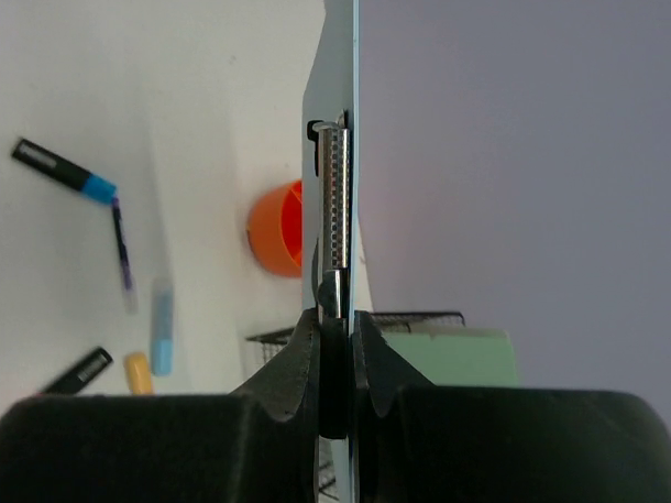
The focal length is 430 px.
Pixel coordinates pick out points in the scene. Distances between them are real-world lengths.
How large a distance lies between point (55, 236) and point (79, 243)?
25 mm

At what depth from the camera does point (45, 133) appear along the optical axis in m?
0.483

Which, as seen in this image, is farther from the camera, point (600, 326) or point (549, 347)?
point (549, 347)

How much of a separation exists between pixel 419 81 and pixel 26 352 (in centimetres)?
66.3

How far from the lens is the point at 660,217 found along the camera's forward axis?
1.730 feet

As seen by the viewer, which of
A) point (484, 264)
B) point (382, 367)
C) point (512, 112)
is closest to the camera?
point (382, 367)

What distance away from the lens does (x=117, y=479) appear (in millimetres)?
30

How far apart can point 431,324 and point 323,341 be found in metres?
0.508

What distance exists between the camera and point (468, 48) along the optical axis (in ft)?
2.165

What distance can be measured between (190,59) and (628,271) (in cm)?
66.7

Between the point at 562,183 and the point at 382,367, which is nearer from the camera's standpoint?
the point at 382,367

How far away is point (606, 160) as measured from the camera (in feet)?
1.831

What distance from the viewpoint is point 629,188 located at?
0.544 m

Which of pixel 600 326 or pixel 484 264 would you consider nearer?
pixel 600 326

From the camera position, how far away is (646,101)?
1.713ft

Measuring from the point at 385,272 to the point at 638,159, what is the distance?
0.433 m

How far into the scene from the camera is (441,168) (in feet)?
2.350

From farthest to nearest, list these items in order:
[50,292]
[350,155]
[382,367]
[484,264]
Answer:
[484,264] > [50,292] > [350,155] > [382,367]

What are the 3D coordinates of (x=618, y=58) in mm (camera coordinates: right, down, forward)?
(357, -243, 535)

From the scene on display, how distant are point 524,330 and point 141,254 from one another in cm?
55.7

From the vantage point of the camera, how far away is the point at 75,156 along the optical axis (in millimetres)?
502

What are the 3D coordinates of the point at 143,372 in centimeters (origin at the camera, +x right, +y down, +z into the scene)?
(-23.0, 14.5, 51.8)

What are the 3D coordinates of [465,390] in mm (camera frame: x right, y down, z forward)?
(10, 11, 34)
